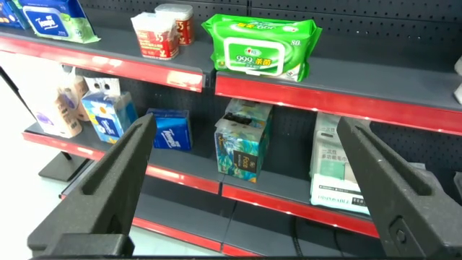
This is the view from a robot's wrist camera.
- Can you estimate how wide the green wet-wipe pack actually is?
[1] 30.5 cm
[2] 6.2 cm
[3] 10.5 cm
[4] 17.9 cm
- 3
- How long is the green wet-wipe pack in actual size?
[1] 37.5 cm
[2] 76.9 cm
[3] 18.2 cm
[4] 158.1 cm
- 3
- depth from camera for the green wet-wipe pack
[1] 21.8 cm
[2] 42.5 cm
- 2
